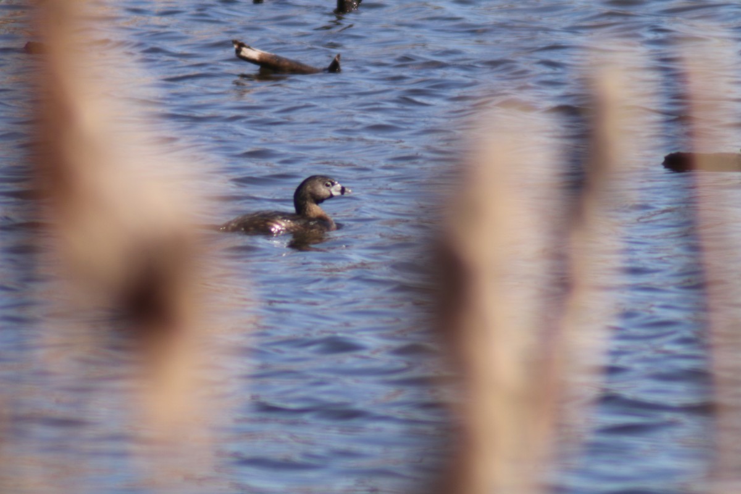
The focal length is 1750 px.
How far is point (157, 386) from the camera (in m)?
1.77
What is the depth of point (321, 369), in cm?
291.6
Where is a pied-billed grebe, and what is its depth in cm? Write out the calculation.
Location: (301, 216)
Endpoints: (223, 231), (349, 191)
Span in pixels = sqrt((349 - 223)^2 + (231 - 191)^2) = 132 px
Actual span ≈ 28.2 cm
Distance = focal length * actual span / span in pixels = 1750 * 28.2 / 132 = 373.9 cm
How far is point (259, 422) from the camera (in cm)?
271.5
